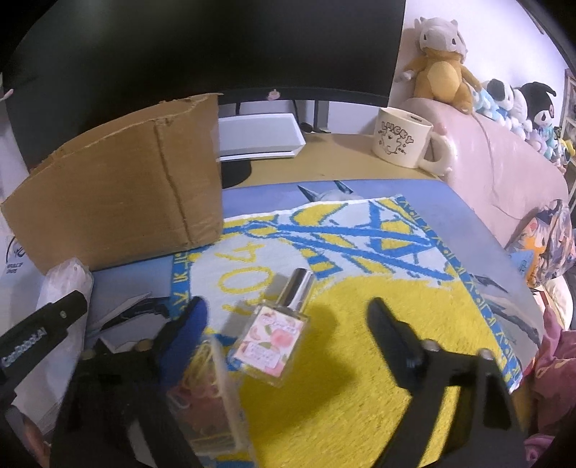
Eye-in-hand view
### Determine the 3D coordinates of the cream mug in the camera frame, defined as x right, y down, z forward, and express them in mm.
(174, -156, 275)

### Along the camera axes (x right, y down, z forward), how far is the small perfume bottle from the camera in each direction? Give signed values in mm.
(-8, 52, 108)

